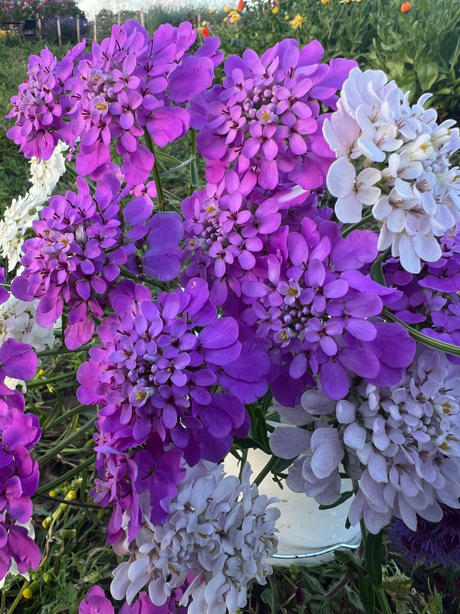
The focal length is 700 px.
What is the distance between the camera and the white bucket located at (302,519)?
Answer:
0.691 metres
